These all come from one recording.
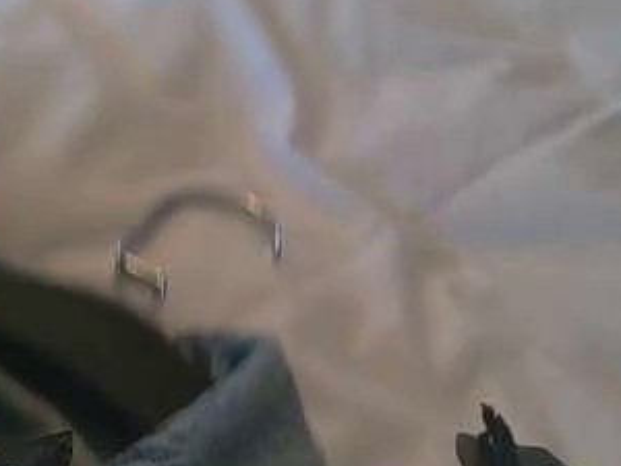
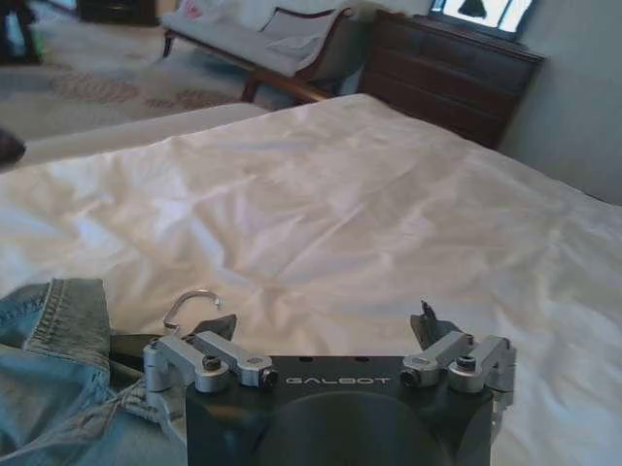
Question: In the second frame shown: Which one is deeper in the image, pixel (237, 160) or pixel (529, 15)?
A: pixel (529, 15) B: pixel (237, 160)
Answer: A: pixel (529, 15)

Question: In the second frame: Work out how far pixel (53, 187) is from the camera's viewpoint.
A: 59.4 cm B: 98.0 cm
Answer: A: 59.4 cm

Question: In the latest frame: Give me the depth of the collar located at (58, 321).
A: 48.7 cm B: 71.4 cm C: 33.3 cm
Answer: C: 33.3 cm

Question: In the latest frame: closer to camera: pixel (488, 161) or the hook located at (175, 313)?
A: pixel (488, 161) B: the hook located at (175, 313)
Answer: B: the hook located at (175, 313)

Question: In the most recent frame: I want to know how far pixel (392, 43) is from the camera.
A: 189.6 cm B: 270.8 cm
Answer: B: 270.8 cm

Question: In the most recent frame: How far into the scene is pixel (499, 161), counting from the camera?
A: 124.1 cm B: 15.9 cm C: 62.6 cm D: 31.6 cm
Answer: A: 124.1 cm

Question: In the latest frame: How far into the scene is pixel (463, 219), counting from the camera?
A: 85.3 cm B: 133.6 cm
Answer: A: 85.3 cm

